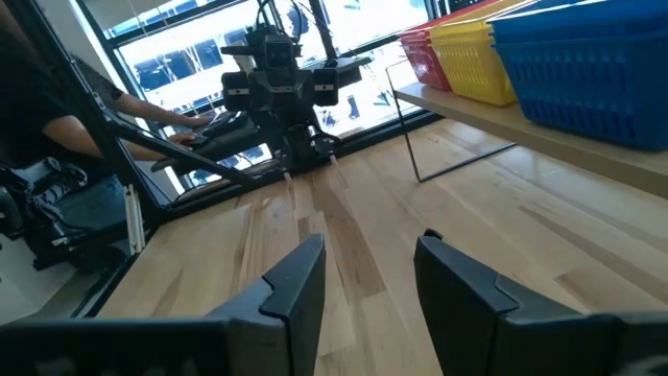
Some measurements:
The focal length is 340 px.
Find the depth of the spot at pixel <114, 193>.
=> 90.6 centimetres
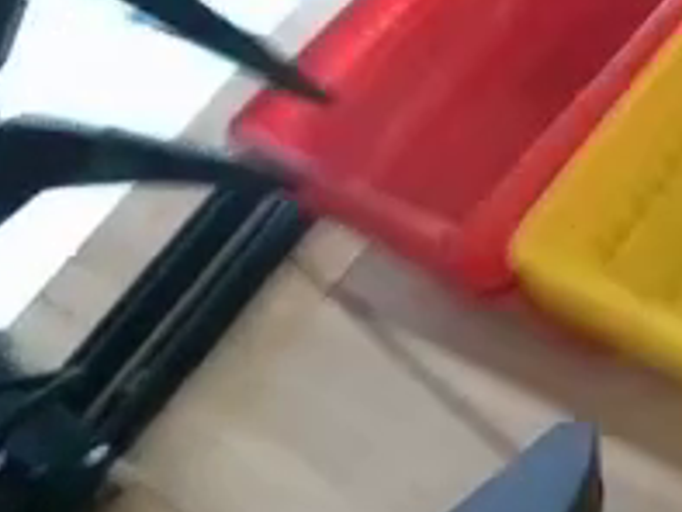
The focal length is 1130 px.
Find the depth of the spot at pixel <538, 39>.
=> 40.9 centimetres
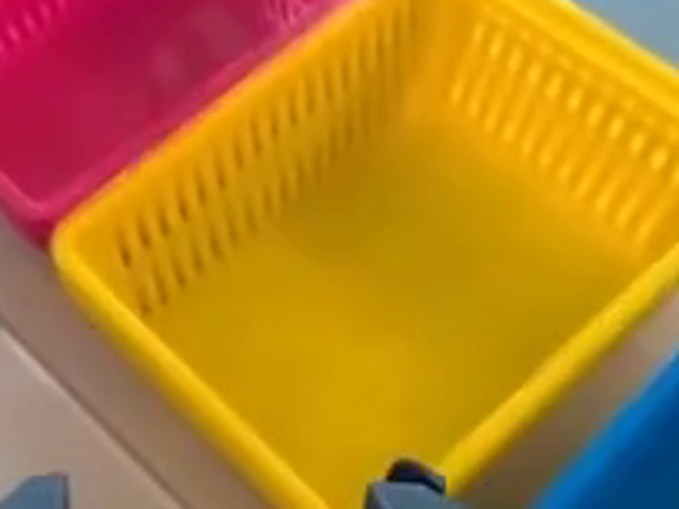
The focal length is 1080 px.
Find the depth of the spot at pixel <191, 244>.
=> 32.1 centimetres
